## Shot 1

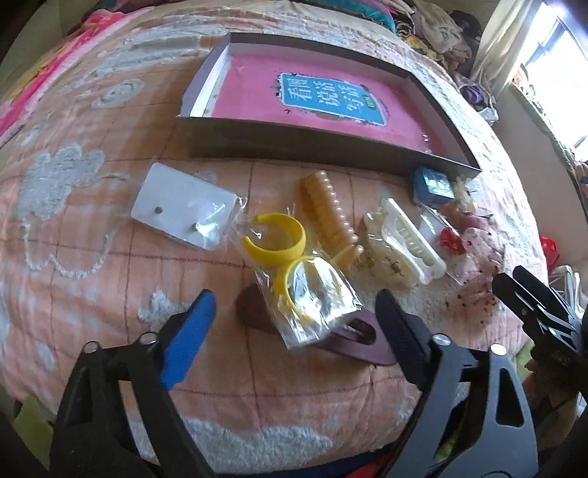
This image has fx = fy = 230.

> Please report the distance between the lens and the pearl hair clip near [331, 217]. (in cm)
About 14.3 centimetres
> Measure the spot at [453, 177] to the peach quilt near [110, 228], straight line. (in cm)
About 30.5 centimetres
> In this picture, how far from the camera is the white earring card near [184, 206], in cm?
About 12.9 centimetres
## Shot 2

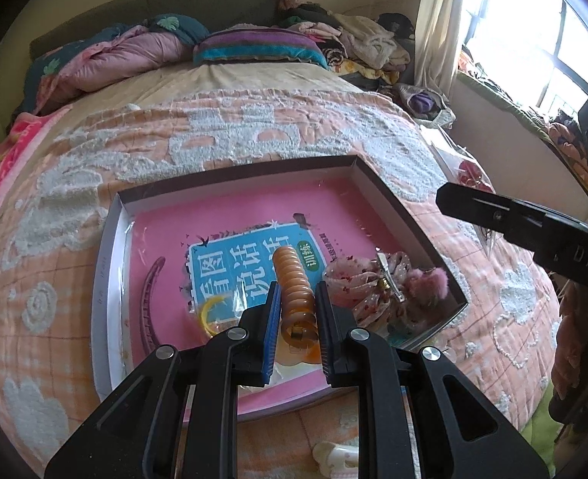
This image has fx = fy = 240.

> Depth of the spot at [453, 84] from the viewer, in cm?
About 112.4 centimetres
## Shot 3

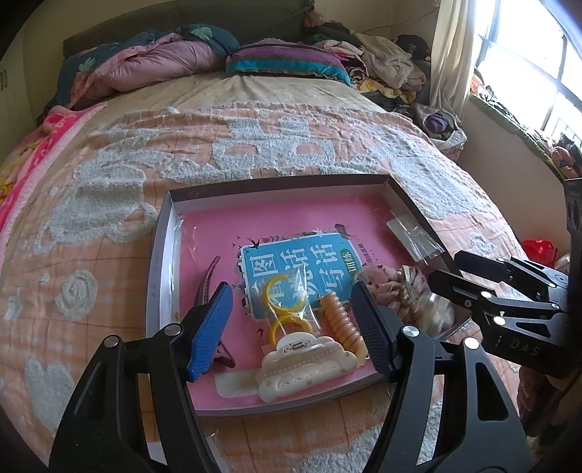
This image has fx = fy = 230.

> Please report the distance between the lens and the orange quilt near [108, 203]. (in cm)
About 24.6 centimetres
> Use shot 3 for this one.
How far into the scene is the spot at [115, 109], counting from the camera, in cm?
About 54.8 centimetres
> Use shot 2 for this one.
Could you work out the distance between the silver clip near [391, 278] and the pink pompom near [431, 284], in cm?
About 3.7 centimetres
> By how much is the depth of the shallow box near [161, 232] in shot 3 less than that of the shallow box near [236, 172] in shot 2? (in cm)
5.3 centimetres
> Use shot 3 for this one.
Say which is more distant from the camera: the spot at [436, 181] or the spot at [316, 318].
The spot at [436, 181]
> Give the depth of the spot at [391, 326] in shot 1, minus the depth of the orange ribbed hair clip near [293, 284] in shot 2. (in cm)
-3.7 centimetres
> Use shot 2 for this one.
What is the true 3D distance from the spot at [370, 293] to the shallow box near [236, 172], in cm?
About 18.6 centimetres
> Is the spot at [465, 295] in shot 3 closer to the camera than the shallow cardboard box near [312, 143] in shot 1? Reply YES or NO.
YES
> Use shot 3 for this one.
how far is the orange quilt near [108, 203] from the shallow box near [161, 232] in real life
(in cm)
About 15.4 centimetres
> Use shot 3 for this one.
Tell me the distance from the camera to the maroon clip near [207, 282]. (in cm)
About 19.8 centimetres
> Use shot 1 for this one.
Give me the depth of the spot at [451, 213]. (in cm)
About 18.9 centimetres
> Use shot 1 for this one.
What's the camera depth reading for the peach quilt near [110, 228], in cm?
About 11.9 centimetres
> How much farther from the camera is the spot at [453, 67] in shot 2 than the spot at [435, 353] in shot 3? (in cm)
96.2 centimetres
